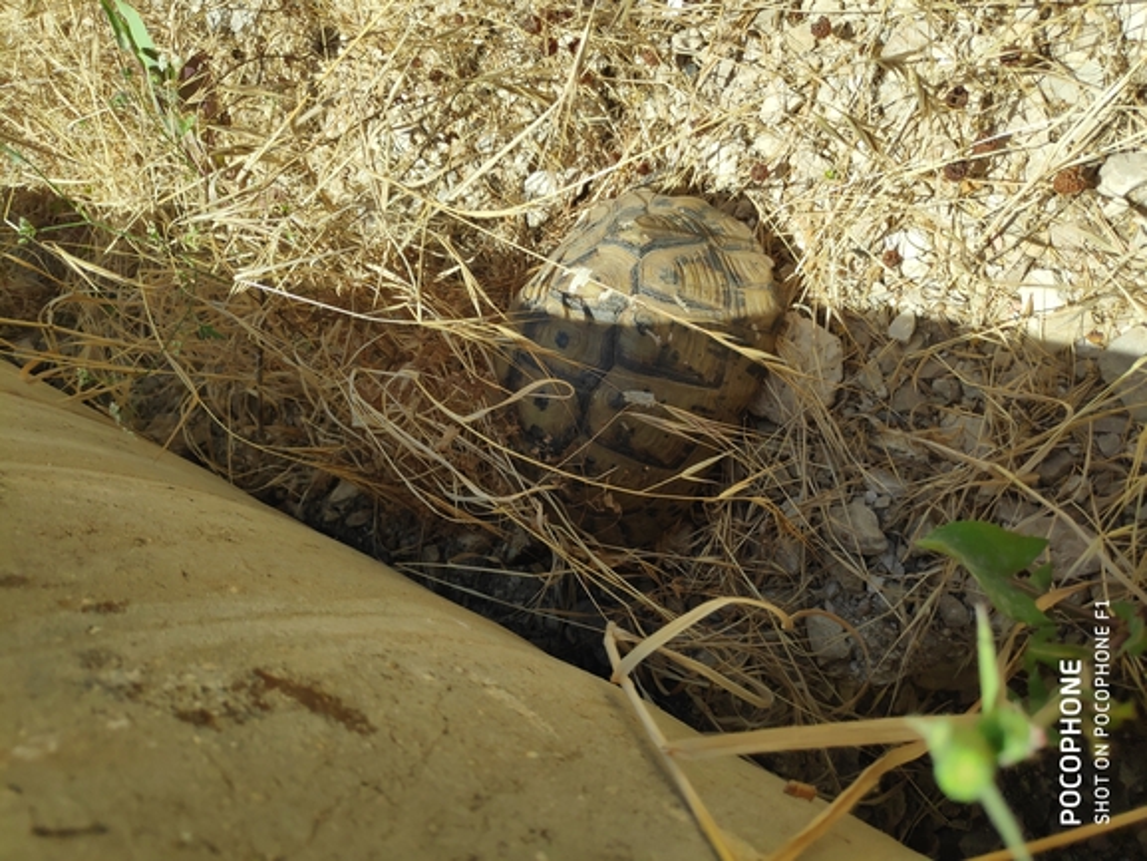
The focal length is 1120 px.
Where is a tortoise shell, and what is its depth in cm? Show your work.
Location: (643, 337)
Opposite edges: (575, 464), (710, 209)
Size in pixels = √((710 − 575)² + (464 − 209)²) = 289 px
Real size ≈ 14.9 cm
Distance = focal length × real size ÷ size in pixels = 1120 × 14.9 ÷ 289 = 57.7 cm
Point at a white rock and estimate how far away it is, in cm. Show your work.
Location: (806, 370)
Opposite edges: (776, 422), (825, 329)
Size in pixels = √((825 − 776)² + (422 − 329)²) = 105 px
Real size ≈ 5.6 cm
Distance = focal length × real size ÷ size in pixels = 1120 × 5.6 ÷ 105 = 59.7 cm
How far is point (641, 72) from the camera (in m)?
0.648
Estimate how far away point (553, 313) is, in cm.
58.2
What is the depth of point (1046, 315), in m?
0.550
